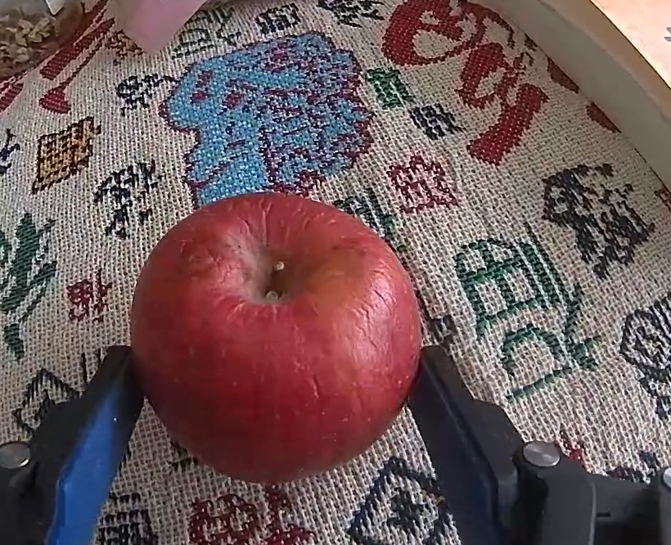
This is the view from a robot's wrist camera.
Identify the one closer to the camera: the point at (231,67) or the point at (308,363). the point at (308,363)
Identify the one closer to the camera: the point at (380,268) or the point at (66,533). the point at (66,533)
Identify the one closer to the camera: the point at (203,0) or the point at (45,308). the point at (45,308)
Depth estimate for the point at (586,150), please. 18.9cm
If you measured straight from the point at (380,268) to the point at (45,308) with a ruler, what would you get? 13.0cm
I'm wondering how far the point at (231,67) is from the point at (66,533). 21.0cm
Measure the straight-line distance from the point at (586,150) to the point at (203,0). 19.0cm
